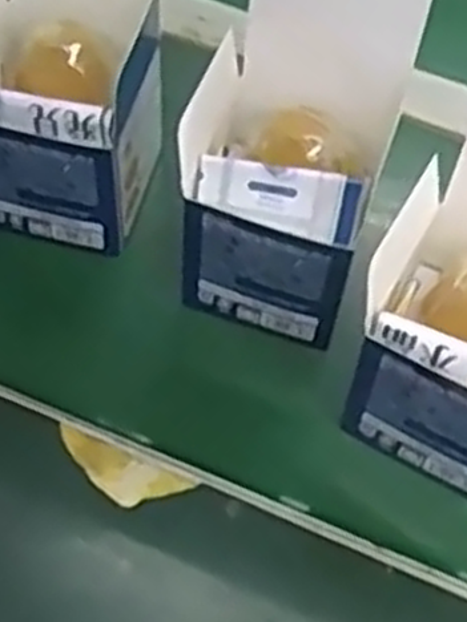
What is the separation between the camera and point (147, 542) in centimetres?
46.1

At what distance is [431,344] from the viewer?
1.358 feet

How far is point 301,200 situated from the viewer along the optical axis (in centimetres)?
46.2

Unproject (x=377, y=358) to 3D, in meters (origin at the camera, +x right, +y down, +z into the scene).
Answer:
(0.062, 0.020, 0.437)

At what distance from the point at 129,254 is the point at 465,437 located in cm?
21.4

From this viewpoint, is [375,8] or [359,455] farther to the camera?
[359,455]

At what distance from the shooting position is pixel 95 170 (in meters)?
0.48

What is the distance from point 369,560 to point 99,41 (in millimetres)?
279

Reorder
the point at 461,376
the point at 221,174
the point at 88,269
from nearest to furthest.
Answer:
1. the point at 461,376
2. the point at 221,174
3. the point at 88,269

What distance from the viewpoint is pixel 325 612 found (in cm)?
44.3

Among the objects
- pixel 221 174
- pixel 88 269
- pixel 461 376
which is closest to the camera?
pixel 461 376

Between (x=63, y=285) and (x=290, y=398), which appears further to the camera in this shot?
(x=63, y=285)

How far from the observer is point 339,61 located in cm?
45.7

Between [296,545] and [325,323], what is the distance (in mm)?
110

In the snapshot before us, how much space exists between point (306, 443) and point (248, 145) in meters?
0.15

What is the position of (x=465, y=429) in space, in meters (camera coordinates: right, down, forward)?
(0.100, 0.051, 0.437)

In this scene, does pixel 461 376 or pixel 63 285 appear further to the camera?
pixel 63 285

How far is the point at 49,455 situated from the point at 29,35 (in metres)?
0.21

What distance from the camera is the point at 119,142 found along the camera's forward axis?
473 millimetres

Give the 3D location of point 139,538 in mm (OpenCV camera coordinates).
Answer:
(-42, 101, 462)

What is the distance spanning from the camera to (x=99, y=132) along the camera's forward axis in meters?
0.46

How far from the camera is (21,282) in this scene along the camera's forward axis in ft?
1.85

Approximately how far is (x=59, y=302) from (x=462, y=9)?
0.36 metres
